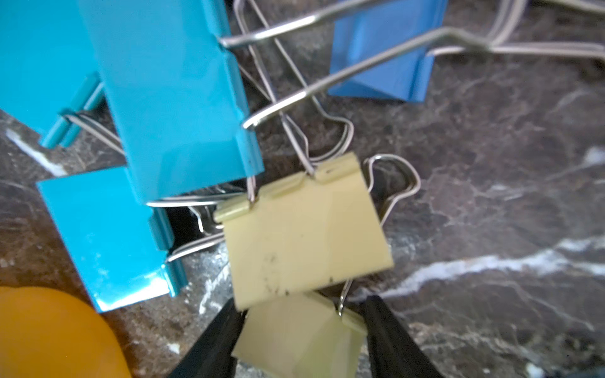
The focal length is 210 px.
Exchanging the blue clip @ (116, 234) with the pale yellow metal binder clip @ (284, 260), does the blue clip @ (116, 234) travel toward the image's right or left side? Return JSON. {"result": "right"}
Would a gripper starting at the left edge of the image have less or more risk of hitting the blue clip @ (116, 234) than one at the right edge? Return JSON. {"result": "more"}
